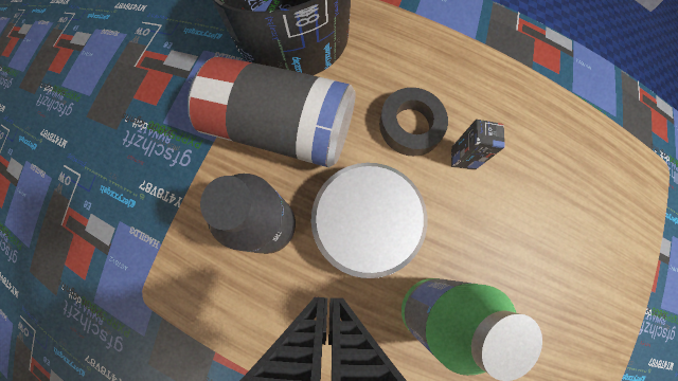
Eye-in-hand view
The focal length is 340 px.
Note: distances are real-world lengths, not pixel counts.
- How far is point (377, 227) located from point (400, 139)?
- 8 centimeters
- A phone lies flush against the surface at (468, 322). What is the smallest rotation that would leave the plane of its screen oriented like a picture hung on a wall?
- 24°
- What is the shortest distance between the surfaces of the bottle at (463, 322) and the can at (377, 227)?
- 2 centimeters
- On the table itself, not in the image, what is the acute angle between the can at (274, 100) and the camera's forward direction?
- 69°
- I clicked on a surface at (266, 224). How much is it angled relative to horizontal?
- 60°
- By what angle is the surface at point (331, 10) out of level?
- 89°
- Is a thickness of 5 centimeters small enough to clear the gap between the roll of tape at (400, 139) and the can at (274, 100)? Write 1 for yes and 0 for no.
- 0
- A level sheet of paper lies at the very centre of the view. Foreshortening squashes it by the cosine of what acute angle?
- 12°
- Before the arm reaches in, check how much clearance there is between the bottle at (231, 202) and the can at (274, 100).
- 3 centimeters
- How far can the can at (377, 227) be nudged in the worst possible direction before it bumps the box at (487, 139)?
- 5 centimeters
